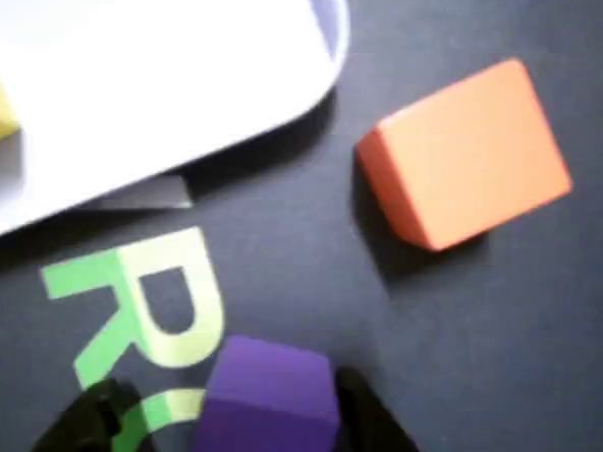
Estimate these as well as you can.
(1) which is deeper the purple block at (264,416) or the spot at pixel (542,33)
A. the purple block at (264,416)
B. the spot at pixel (542,33)
Solution: B.
(2) Which object lies further away from the lens, the spot at pixel (86,42) or the spot at pixel (597,335)?
A. the spot at pixel (86,42)
B. the spot at pixel (597,335)
Solution: B.
(3) If I'm looking through this camera, how far away is the spot at pixel (193,139)?
A. 101 mm
B. 48 mm
Solution: A.
(4) How far away does the spot at pixel (519,377) sit from the point where this was shot?
A. 546 mm
B. 329 mm
C. 119 mm
D. 198 mm
Solution: C.
